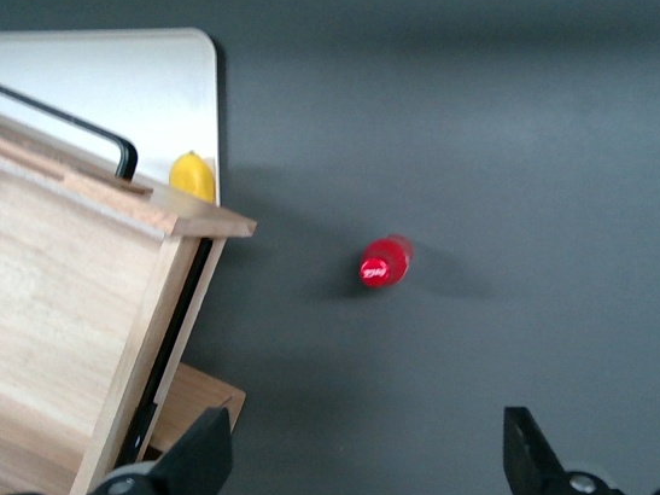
### In this image, is the black handle near column 127, row 164 less than 10 cm from the tips of the fingers?
no

